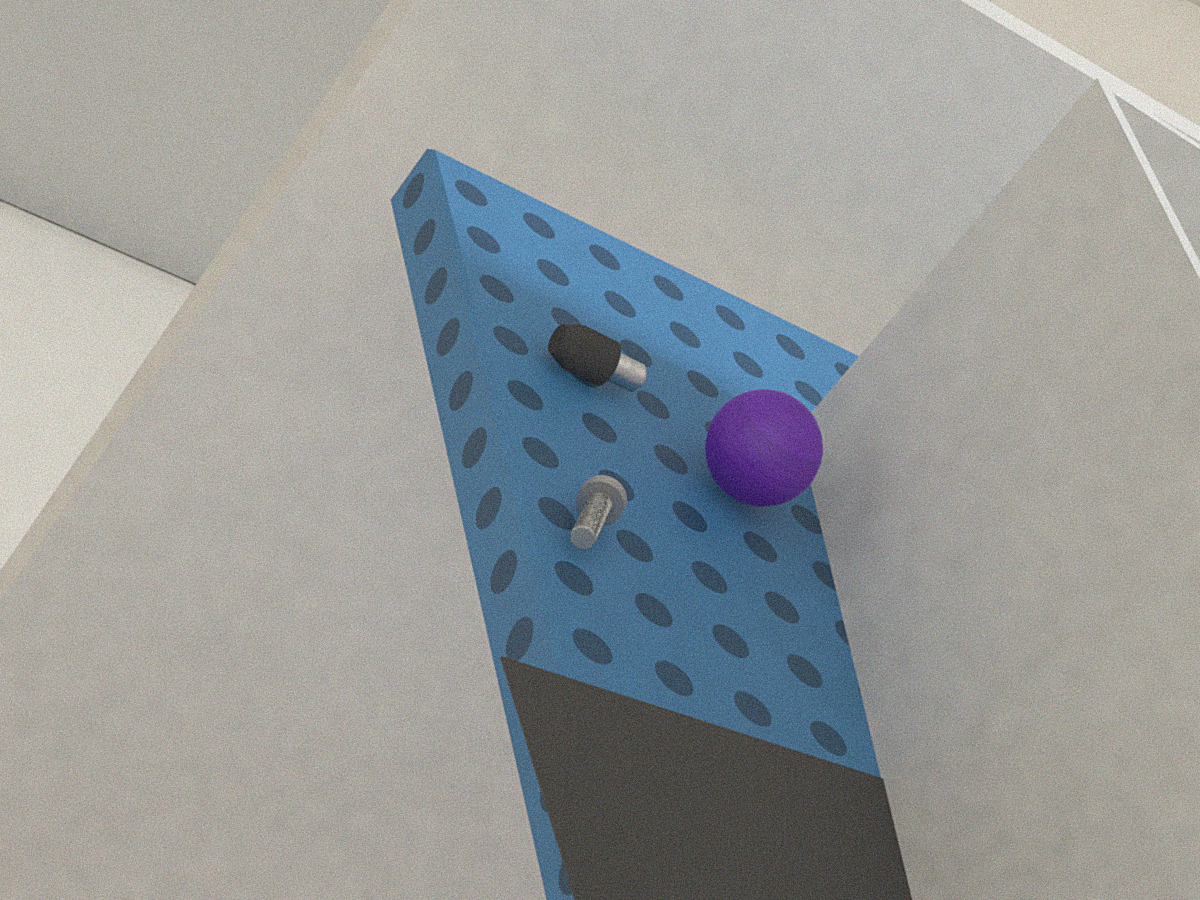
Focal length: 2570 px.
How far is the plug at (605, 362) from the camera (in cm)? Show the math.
Real span: about 3.6 cm
Opposite edges: (551, 335), (643, 381)
Span in the image = sqrt((643 - 551)^2 + (381 - 335)^2) = 103 px
Distance from the camera = focal length * real span / span in the image = 2570 * 3.6 / 103 = 89.8 cm
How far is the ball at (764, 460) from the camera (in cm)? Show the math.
Real span: about 3.9 cm
Opposite edges: (764, 389), (764, 506)
Span in the image = 506 - 389 = 117 px
Distance from the camera = focal length * real span / span in the image = 2570 * 3.9 / 117 = 85.7 cm
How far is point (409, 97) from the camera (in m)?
1.003
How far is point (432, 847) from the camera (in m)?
1.275
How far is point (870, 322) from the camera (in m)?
1.116
